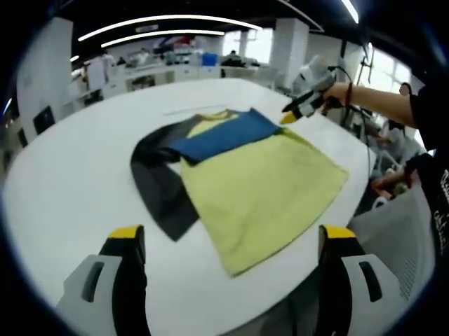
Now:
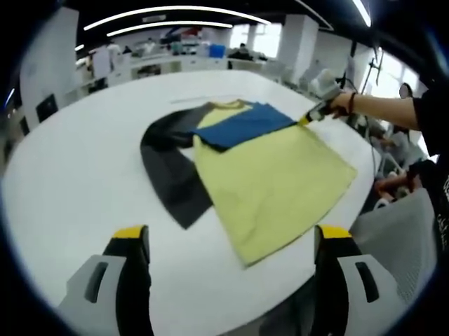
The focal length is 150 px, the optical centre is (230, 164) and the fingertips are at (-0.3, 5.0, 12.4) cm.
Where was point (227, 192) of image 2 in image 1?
[213, 204]
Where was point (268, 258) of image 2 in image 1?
[256, 267]
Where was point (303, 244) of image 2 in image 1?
[293, 251]
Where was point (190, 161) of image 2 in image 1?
[177, 175]
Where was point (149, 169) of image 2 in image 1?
[139, 185]
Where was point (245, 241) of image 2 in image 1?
[233, 251]
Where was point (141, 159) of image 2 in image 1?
[131, 175]
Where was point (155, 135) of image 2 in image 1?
[144, 152]
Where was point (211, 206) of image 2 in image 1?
[198, 219]
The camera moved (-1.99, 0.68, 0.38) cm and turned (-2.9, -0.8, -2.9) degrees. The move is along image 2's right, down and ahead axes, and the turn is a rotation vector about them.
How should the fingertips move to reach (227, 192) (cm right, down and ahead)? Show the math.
Match in image 1: (213, 204)
Lens distortion: too large to triangulate
Depth by eye ≈ 22.4 cm
Right of the camera = (x - centre x) · depth / focal length = (227 - 230) · 22.4 / 150 = -0.4 cm
Down from the camera = (y - centre y) · depth / focal length = (192 - 164) · 22.4 / 150 = 4.2 cm
Offset = (right, down, depth) - fingertips = (-0.4, 4.2, 22.4) - (-0.3, 5.0, 12.4) = (-0.1, -0.8, 10.0) cm
Would closing now pinch that exact spot? no
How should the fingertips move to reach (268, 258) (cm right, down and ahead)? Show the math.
Match in image 1: (256, 267)
Lens distortion: too large to triangulate
Depth by eye ≈ 15.6 cm
Right of the camera ≈ 4.8 cm
Down from the camera ≈ 11.9 cm
Offset = (right, down, depth) - fingertips = (4.8, 11.9, 15.6) - (-0.3, 5.0, 12.4) = (5.1, 6.9, 3.2) cm
Would closing now pinch that exact spot? no
